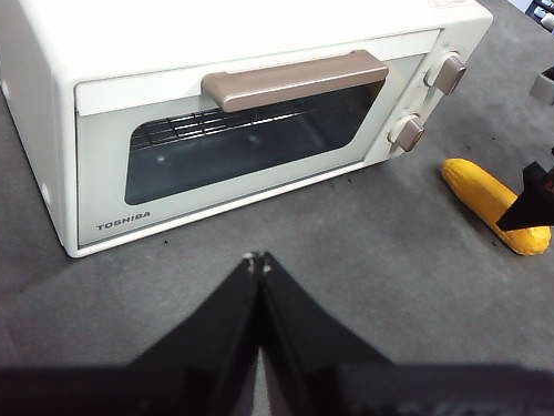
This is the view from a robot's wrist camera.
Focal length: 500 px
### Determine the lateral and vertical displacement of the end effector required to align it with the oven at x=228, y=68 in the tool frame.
Left: 1.9 cm and up: 2.1 cm.

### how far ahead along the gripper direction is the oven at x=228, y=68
Approximately 20.2 cm.

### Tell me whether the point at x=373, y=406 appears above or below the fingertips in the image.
Below.

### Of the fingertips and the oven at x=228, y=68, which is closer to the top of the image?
The oven at x=228, y=68.

